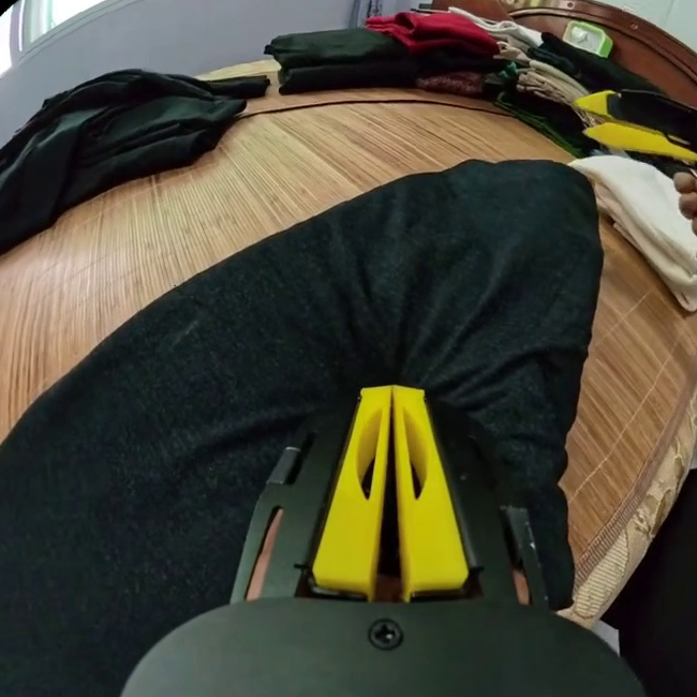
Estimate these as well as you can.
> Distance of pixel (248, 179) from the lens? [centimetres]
39.5 centimetres
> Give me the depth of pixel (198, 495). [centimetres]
14.1 centimetres
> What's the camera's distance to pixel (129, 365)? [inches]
7.1 inches
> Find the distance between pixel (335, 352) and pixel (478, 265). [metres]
0.145 metres
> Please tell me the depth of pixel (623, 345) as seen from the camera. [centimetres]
26.1 centimetres
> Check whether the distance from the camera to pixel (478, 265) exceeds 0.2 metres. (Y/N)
Y
